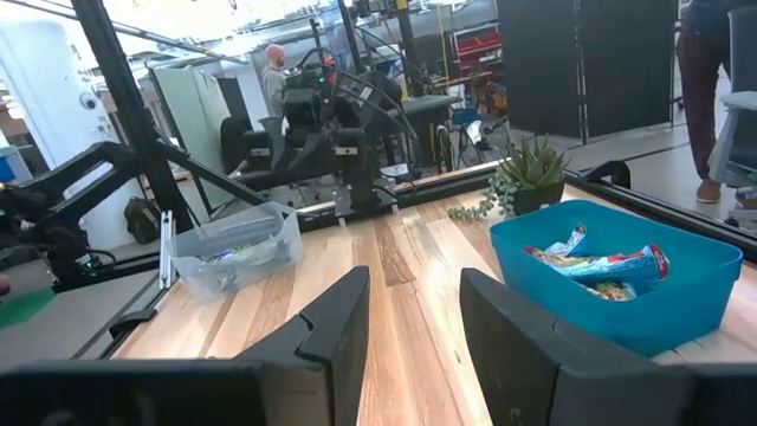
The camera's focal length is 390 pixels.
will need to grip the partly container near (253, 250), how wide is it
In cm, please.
18.8
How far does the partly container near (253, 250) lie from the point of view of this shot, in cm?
59.5
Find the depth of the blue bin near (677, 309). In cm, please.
28.5
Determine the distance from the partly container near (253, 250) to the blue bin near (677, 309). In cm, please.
52.0
